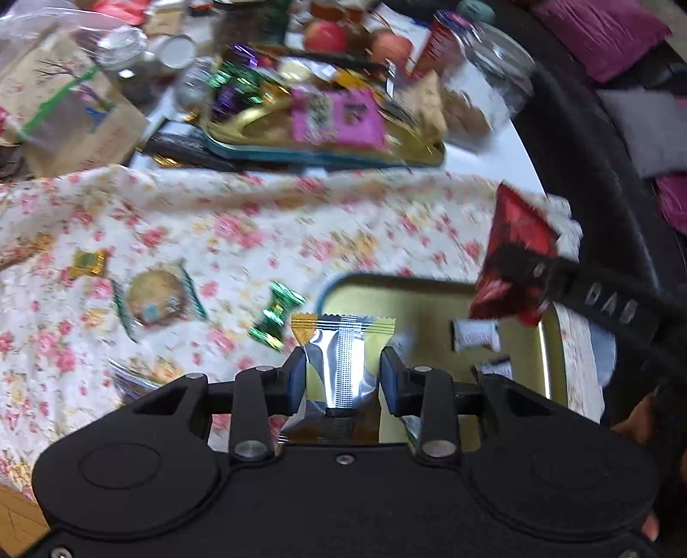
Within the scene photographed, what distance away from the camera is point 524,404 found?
77mm

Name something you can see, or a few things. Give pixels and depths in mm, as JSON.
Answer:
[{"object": "green twisted candy", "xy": [277, 316], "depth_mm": 288}, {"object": "small gold wrapped candy", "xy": [88, 262], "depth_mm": 246}, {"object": "small white wrapped sweet", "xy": [474, 335], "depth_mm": 327}, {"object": "empty gold tin tray", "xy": [433, 296], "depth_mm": 337}, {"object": "floral cloth", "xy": [258, 215], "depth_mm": 322}, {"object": "pink packet", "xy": [339, 118], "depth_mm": 320}]

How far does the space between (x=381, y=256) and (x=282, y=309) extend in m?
0.12

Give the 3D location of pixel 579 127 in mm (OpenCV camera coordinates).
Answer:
(626, -411, 621)

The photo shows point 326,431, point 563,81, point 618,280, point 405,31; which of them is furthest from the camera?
point 563,81

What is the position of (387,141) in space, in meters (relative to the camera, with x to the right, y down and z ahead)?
(0.049, -0.165, 0.355)

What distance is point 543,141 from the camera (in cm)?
75.8

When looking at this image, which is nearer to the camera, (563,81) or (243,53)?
(243,53)

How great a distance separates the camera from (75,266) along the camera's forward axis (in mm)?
244

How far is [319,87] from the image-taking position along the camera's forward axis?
0.32 meters

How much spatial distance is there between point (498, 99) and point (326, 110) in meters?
0.25

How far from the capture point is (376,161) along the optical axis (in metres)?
0.34

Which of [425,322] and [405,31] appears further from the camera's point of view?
[405,31]

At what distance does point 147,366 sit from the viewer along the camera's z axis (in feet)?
0.80

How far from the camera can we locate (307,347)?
136mm

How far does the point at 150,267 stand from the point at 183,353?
0.09 metres

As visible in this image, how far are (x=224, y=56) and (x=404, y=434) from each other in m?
0.47

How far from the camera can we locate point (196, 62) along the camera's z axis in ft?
1.03
